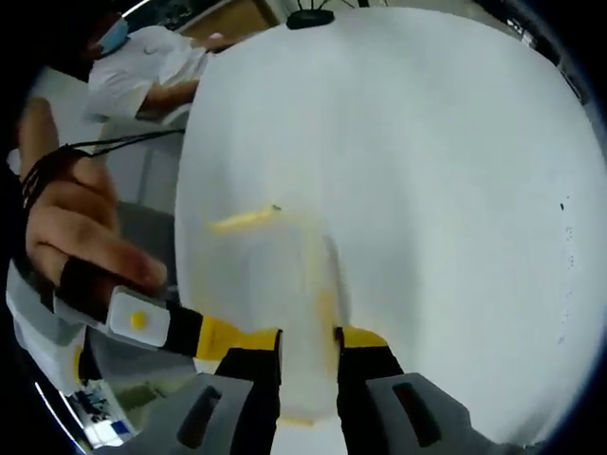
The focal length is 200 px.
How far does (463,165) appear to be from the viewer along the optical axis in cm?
15.6

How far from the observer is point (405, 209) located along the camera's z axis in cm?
17.4

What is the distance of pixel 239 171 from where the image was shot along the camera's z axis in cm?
23.4

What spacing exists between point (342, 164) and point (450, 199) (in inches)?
4.64

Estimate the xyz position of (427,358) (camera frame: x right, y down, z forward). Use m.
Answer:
(0.126, 0.132, 0.151)

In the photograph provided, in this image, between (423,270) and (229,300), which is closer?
(423,270)

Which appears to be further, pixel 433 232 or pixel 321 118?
pixel 321 118

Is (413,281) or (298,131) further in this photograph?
(298,131)

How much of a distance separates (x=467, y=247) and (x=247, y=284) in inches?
9.45

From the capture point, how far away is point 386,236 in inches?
7.00

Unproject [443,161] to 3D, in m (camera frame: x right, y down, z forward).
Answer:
(0.142, -0.074, 0.164)

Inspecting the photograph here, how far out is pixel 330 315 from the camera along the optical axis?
7.37 inches

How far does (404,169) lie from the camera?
177 mm

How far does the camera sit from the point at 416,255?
0.168 m

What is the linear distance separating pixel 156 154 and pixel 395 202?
1.262 feet

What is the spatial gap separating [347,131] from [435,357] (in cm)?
26.5

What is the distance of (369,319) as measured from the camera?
0.575 feet

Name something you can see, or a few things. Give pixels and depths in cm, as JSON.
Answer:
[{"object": "container", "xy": [275, 284], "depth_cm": 20.7}]
